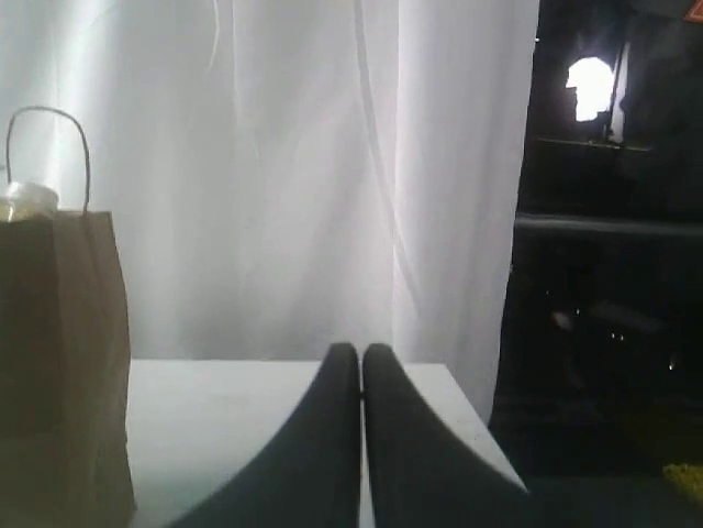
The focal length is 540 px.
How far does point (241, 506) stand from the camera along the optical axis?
65mm

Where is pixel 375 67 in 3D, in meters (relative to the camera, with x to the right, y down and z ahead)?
(0.036, -0.250, 0.780)

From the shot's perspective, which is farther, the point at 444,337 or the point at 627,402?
the point at 627,402

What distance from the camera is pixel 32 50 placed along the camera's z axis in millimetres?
723

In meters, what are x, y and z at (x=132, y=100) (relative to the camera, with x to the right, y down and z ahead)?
(-0.298, -0.192, 0.745)

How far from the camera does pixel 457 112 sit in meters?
0.788

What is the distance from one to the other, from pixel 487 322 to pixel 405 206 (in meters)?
0.246

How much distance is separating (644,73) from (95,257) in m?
1.475

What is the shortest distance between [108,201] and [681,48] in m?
1.435

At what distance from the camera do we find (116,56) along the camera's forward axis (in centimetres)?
73.1

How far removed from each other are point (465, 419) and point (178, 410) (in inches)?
13.74

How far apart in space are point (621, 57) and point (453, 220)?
2.960ft

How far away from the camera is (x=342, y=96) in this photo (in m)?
0.784

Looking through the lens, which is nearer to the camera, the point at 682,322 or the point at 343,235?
the point at 343,235

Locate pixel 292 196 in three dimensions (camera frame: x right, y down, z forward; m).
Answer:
(-0.086, -0.068, 0.808)

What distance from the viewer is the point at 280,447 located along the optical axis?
8.0 centimetres

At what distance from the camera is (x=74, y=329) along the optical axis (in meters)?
0.333

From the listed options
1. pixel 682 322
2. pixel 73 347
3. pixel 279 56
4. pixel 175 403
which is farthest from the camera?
pixel 682 322

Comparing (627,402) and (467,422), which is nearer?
(467,422)

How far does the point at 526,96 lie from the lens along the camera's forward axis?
0.797 metres

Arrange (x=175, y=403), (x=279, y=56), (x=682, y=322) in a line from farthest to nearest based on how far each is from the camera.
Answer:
(x=682, y=322) > (x=279, y=56) > (x=175, y=403)

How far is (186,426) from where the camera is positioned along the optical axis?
602 mm

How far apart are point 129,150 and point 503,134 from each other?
53.9 cm
